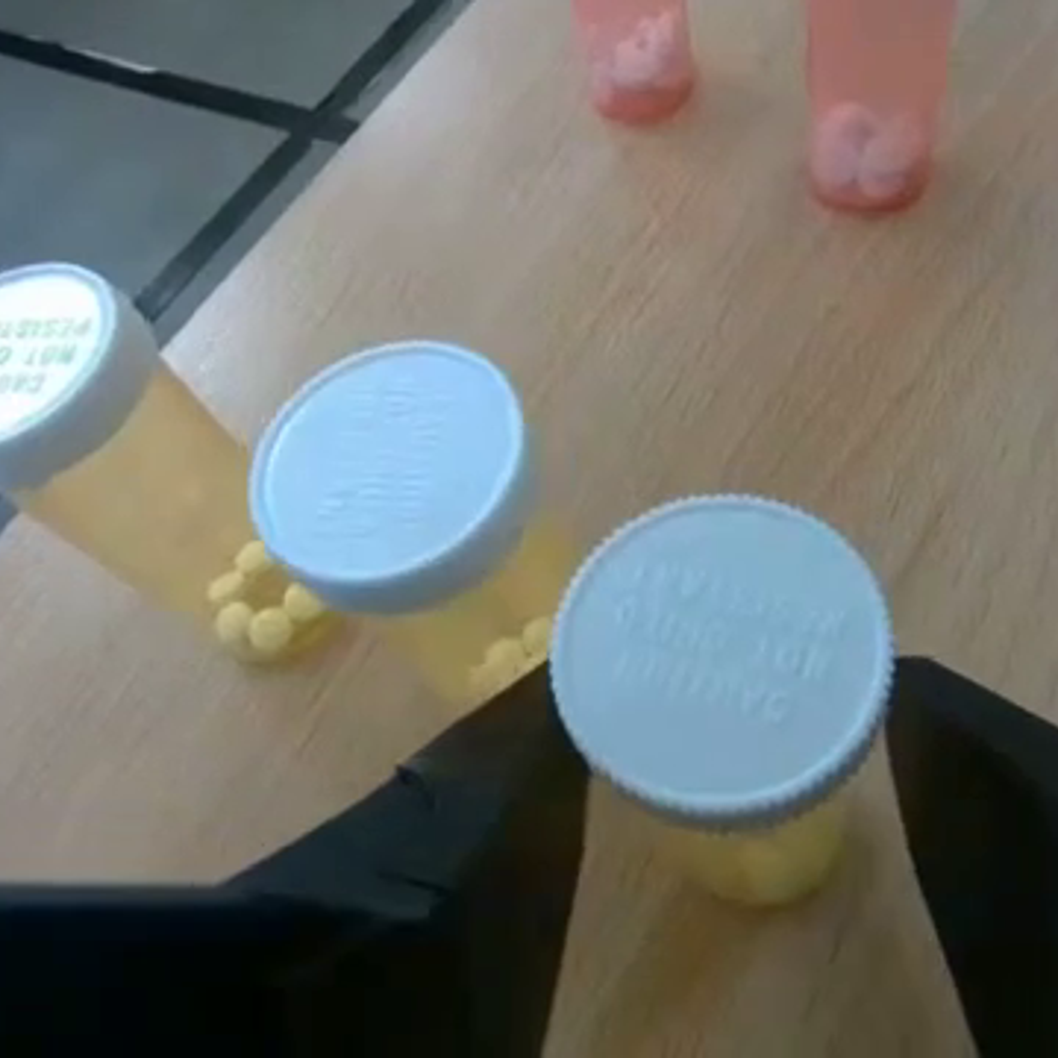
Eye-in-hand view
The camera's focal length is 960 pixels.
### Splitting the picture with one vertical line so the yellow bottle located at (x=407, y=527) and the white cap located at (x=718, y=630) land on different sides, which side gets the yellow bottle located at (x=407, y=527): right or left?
left

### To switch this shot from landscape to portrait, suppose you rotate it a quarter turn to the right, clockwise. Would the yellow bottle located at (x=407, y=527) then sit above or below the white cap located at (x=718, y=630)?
above

